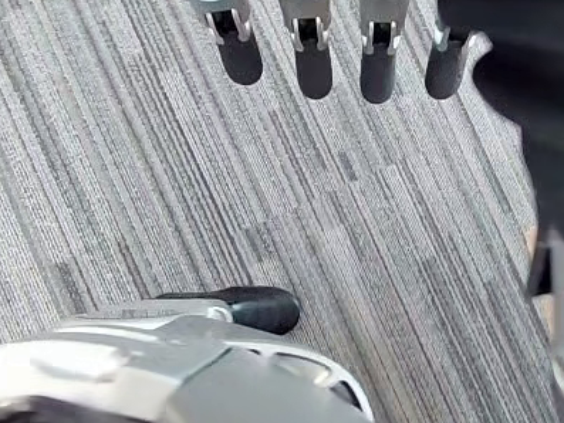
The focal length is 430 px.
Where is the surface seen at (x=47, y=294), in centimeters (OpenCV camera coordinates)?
(-27.6, 9.7, 59.3)

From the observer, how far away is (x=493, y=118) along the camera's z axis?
0.669 m

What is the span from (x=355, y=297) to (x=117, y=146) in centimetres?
38.5

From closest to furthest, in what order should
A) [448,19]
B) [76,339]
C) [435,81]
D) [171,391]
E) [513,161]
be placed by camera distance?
[448,19]
[171,391]
[435,81]
[76,339]
[513,161]

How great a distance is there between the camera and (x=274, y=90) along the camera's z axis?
2.097ft

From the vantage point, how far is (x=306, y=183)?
25.03 inches

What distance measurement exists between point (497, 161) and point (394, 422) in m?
0.432

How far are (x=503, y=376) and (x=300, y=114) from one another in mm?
511

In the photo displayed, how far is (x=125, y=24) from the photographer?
0.620 meters

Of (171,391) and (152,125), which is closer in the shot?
(171,391)

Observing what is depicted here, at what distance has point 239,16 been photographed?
0.136m

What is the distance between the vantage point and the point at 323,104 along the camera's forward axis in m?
0.645

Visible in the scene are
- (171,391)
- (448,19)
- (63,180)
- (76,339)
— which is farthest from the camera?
(63,180)

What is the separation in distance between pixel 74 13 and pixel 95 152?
0.191 metres

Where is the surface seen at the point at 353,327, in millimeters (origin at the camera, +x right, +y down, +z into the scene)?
(104, 166, 630)

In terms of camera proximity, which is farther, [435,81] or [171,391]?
[435,81]

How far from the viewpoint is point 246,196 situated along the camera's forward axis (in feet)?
2.056

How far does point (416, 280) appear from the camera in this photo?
25.27 inches

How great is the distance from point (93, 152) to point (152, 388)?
1.803ft

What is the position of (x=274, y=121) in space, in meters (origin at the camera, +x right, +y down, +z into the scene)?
(-0.010, -0.134, 0.637)

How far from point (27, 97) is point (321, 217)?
1.338ft

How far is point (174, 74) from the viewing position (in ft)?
2.046

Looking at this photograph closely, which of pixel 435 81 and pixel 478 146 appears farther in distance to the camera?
pixel 478 146
